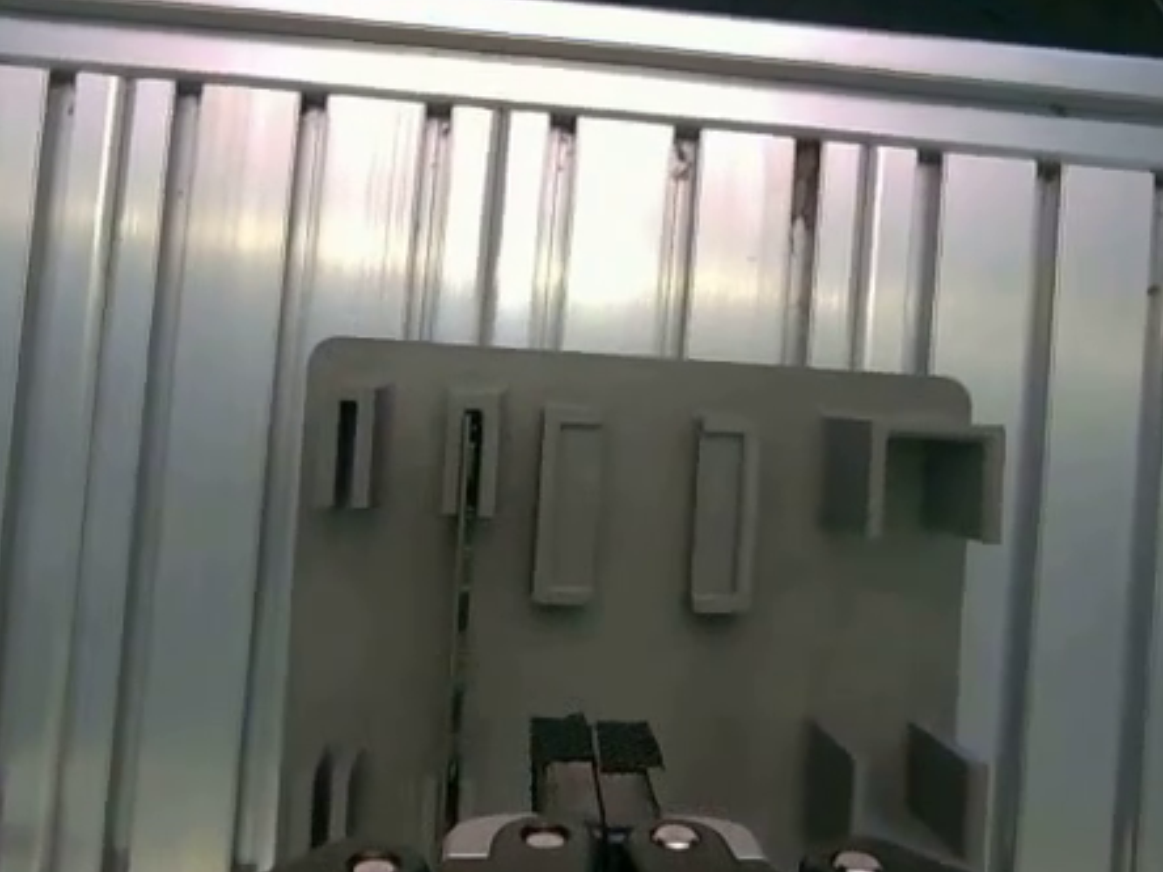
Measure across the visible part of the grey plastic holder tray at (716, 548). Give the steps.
Real size ≈ 20.4 cm
Edges: (295, 594), (957, 629)
Apparent size = sqrt((957 - 295)^2 + (629 - 594)^2) = 663 px
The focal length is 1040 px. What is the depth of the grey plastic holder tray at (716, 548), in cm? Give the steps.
Distance = focal length * real size / apparent size = 1040 * 20.4 / 663 = 32.0 cm
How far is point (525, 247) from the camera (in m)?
0.330
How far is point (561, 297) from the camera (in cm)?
33.0
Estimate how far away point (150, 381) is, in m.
0.325
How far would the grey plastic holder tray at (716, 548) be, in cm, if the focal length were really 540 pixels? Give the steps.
Distance = focal length * real size / apparent size = 540 * 20.4 / 663 = 16.6 cm
